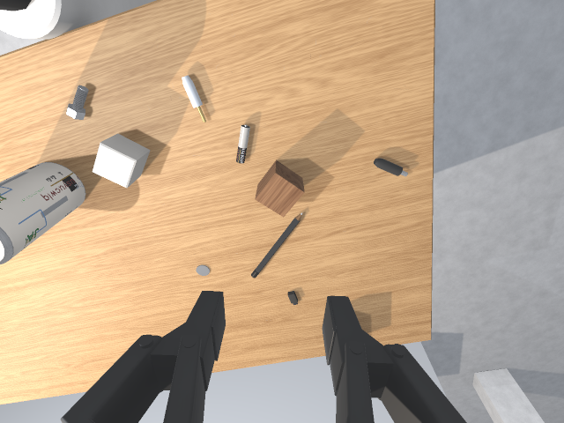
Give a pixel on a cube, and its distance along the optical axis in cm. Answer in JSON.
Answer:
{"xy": [279, 189], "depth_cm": 31.7}

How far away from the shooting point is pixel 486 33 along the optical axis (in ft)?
3.078

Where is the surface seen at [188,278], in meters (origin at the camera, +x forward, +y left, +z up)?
(0.445, 0.150, -0.108)

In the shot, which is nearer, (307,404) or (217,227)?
(217,227)

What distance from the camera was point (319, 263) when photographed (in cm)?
42.7

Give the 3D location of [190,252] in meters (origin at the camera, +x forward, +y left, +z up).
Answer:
(0.417, 0.137, -0.062)

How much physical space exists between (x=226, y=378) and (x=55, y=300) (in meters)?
0.425

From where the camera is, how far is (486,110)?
106.3 centimetres

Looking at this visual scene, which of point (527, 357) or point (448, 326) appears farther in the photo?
point (527, 357)

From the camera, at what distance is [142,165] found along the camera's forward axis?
0.335m

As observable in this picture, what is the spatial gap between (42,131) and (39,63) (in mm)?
77

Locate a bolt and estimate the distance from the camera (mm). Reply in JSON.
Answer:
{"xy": [77, 104], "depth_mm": 299}

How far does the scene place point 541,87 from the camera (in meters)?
1.021

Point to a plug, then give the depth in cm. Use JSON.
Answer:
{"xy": [193, 95], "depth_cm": 29.6}

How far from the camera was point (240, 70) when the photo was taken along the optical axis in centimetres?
29.3

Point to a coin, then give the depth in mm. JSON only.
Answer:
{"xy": [203, 270], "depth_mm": 432}

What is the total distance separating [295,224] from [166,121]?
204mm

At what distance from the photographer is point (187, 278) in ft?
1.456

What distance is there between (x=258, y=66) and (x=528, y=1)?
1141 millimetres

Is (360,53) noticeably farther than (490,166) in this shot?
No

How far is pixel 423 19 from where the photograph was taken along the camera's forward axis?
0.886 ft

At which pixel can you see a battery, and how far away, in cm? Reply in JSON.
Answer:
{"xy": [242, 144], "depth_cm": 32.2}

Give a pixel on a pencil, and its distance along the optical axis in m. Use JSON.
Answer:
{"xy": [277, 246], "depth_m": 0.400}
